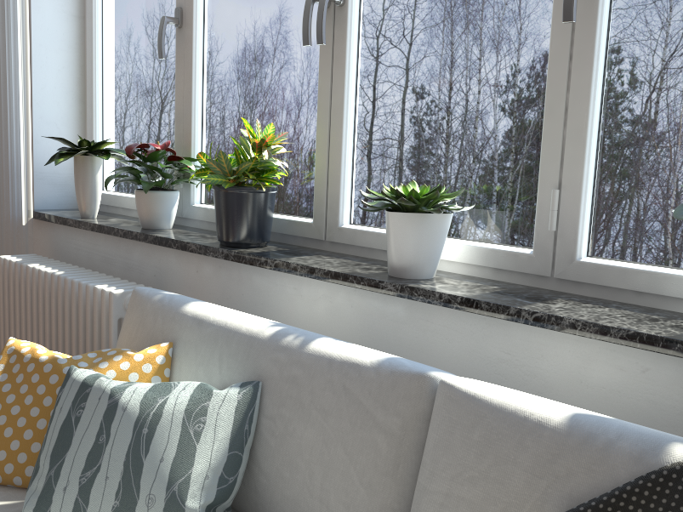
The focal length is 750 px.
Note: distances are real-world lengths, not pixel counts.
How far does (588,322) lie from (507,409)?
304 millimetres

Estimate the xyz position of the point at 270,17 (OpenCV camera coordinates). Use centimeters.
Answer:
(-23, -76, 243)

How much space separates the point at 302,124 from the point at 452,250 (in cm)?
71

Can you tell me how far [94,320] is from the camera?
2394 mm

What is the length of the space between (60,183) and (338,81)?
159 centimetres

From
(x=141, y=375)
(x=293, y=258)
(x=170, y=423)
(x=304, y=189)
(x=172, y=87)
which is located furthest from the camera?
(x=172, y=87)

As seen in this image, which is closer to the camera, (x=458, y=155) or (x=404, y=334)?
(x=404, y=334)

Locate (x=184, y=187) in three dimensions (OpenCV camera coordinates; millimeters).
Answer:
(-569, -249, 2767)

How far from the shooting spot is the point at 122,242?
268 centimetres

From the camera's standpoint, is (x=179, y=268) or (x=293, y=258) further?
(x=179, y=268)

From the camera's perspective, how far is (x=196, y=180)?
265 centimetres

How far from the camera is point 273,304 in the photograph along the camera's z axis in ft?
6.96

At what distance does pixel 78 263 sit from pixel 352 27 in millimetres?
1462

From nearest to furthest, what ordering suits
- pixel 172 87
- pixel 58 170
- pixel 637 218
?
pixel 637 218 < pixel 172 87 < pixel 58 170

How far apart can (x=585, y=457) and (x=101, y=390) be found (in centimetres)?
97

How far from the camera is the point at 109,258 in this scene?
2756 millimetres

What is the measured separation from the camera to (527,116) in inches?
71.0

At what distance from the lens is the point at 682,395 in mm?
1331

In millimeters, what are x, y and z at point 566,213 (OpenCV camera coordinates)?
(513, -98, 1703)

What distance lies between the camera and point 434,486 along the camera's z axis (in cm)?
126

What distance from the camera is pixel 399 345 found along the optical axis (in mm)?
1799

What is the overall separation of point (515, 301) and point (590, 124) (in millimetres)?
433

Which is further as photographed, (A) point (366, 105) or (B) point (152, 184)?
(B) point (152, 184)
